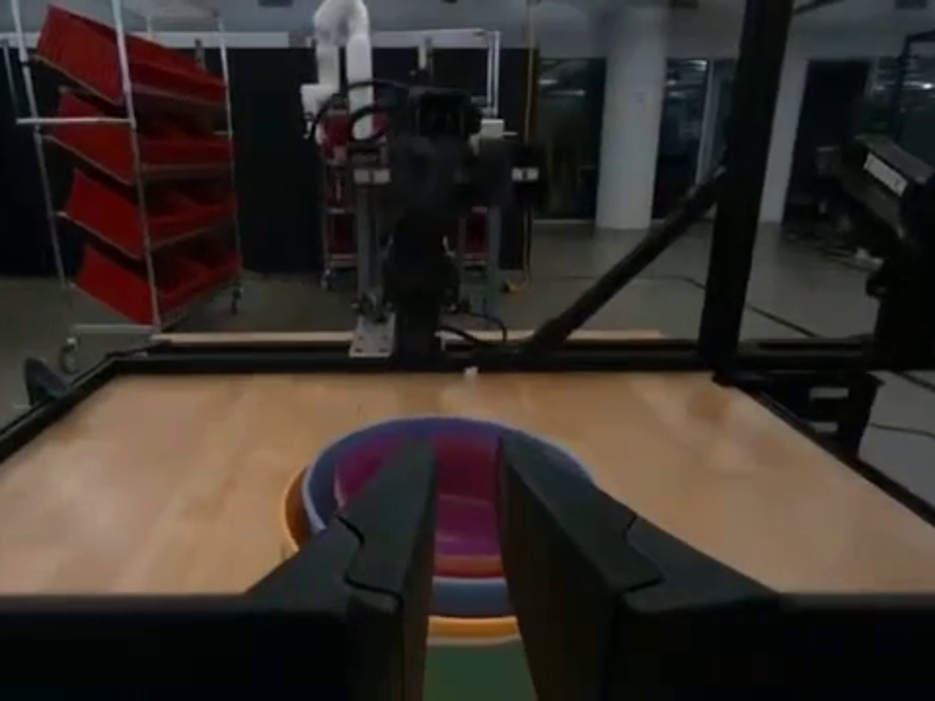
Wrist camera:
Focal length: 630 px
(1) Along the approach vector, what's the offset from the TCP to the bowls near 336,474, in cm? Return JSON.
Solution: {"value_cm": 19.6}
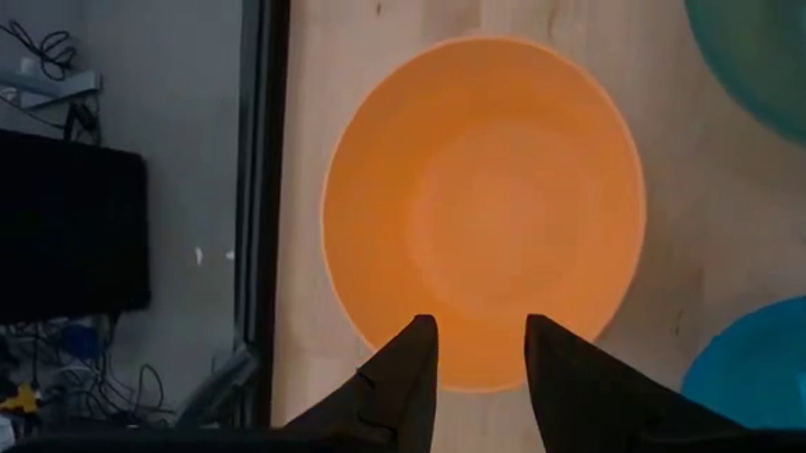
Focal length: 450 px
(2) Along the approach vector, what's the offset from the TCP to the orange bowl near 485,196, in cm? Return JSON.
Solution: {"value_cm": 17.6}
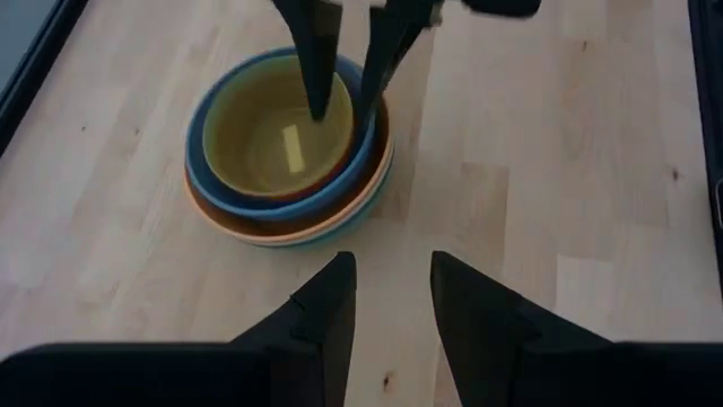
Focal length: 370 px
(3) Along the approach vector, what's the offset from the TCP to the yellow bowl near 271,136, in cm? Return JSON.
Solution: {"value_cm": 23.1}
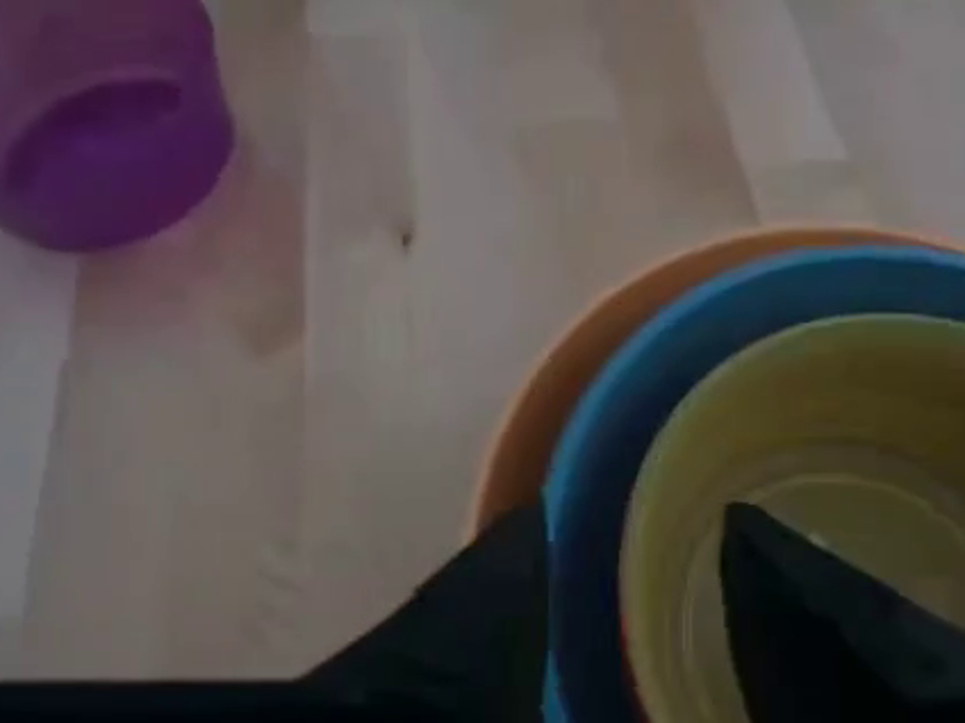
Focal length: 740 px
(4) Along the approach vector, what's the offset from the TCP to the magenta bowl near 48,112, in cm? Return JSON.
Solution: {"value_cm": 23.5}
